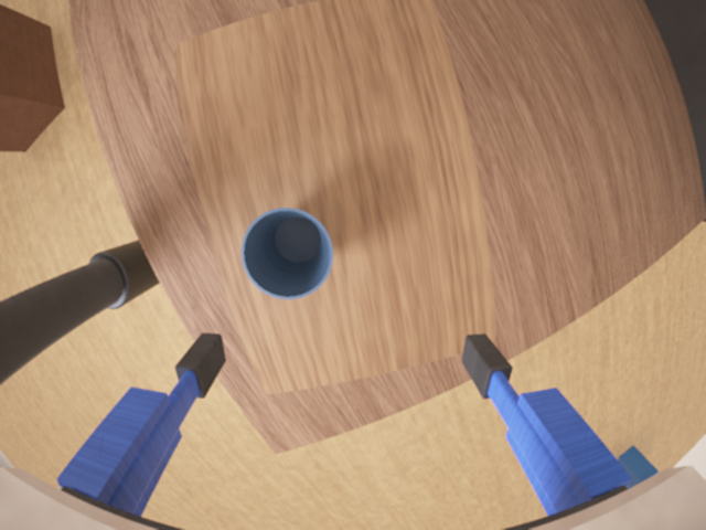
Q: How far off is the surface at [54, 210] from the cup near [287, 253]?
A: about 1722 millimeters
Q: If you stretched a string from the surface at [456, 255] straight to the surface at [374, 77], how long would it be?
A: about 257 millimeters
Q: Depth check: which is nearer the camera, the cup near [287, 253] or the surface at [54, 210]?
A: the cup near [287, 253]
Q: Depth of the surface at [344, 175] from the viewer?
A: about 395 millimeters
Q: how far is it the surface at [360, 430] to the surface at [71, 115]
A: about 2236 millimeters
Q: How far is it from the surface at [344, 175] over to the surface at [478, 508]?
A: about 2536 millimeters
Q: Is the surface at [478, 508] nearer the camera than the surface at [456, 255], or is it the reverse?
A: the surface at [456, 255]
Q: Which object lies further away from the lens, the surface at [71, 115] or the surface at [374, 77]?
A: the surface at [71, 115]
